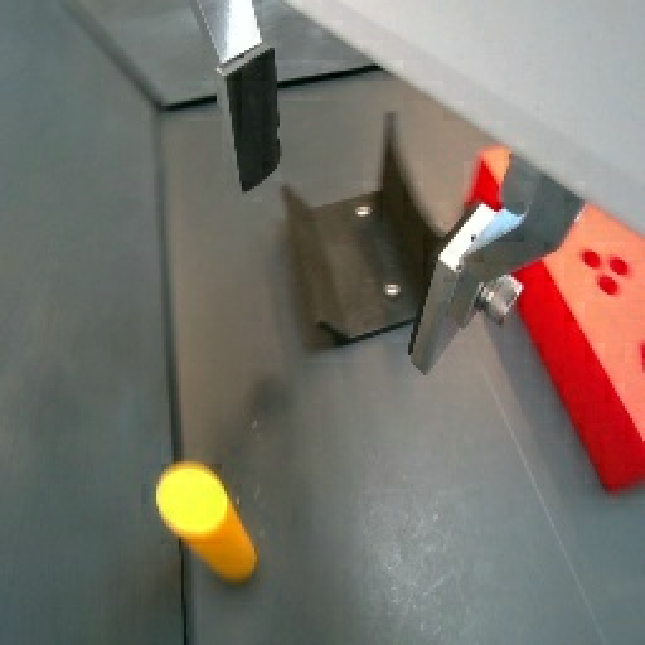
Operator: Work out how far point column 527, row 427 is from the camera's viewpoint. [millimeters]
Robot: 300
Operator: Which is nearest the camera out of point column 107, row 575 and point column 285, row 389?
Robot: point column 107, row 575
Operator: I want to know how far point column 285, row 389 is from point column 28, row 429. [millimeters]
Robot: 169
Operator: Let me check the distance from point column 394, row 540 to point column 527, row 427. [millimeters]
Robot: 126
Operator: Would you say point column 28, row 429 sits under 400 mm away from the camera? Reply YES or NO.
Robot: YES.
Operator: Along the viewing direction, how far away is point column 394, row 540, in millimeters?
Robot: 267
Operator: Distance of point column 56, row 575 from the lens, in millimeters?
Robot: 204
